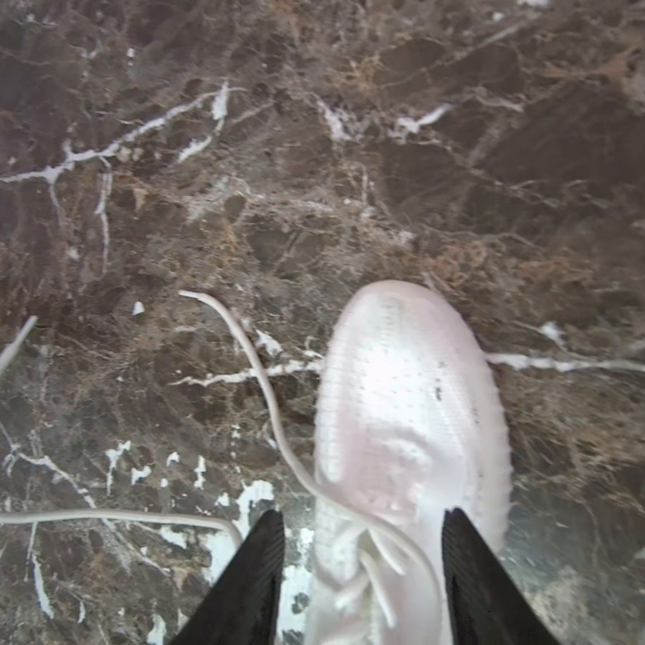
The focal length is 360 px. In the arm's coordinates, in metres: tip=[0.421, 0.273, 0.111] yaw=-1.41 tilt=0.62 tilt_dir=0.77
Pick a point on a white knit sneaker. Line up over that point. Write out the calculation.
White knit sneaker: at (411, 424)
Spot straight below the gripper: (415, 453)
Offset right in the image ≈ -0.002 m
Offset up in the image ≈ 0.011 m
Image right, in the arm's axes = (cos(yaw), sin(yaw)) = (cos(-1.41), sin(-1.41)) = (0.160, -0.987)
Image up, in the arm's axes = (-sin(yaw), cos(yaw)) = (0.987, 0.160)
Move = offset right × image right + offset up × image up = -0.002 × (0.160, -0.987) + 0.011 × (0.987, 0.160) = (0.011, 0.004) m
New position = tip + move = (0.421, 0.273) + (0.011, 0.004) = (0.432, 0.277) m
Length of the move = √(0.011² + 0.004²) = 0.012 m
Lined up already (within 0.02 m)? 0.012 < 0.02, so yes
